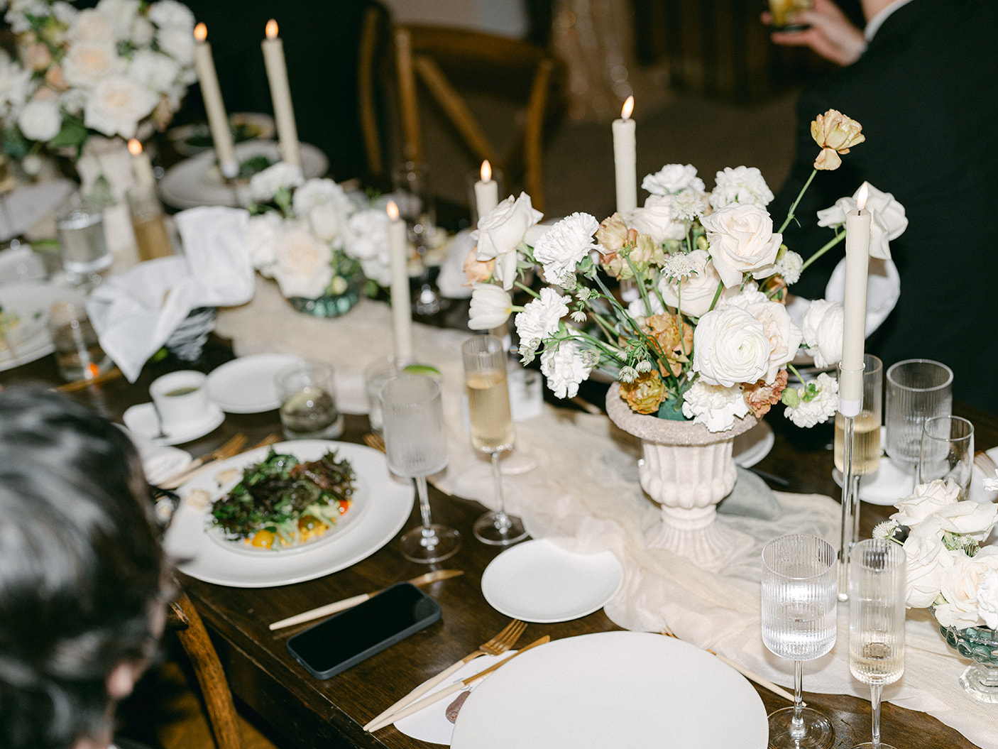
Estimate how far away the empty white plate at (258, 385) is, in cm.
196.2
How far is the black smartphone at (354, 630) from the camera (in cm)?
134.9
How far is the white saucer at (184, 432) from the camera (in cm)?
185.0
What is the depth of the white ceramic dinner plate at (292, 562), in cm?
154.5
